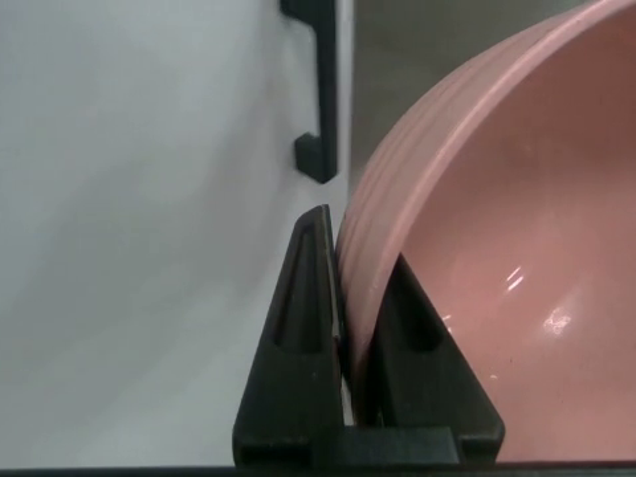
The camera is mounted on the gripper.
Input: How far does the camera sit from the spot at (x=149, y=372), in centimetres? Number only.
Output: 25.1
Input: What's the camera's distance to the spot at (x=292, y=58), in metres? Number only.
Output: 0.194
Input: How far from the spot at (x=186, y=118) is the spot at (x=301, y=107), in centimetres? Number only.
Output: 6.5
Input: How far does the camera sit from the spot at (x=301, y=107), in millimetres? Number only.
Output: 216
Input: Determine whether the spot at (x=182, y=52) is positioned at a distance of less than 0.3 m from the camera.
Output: yes
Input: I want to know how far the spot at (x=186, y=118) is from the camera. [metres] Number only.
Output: 0.172
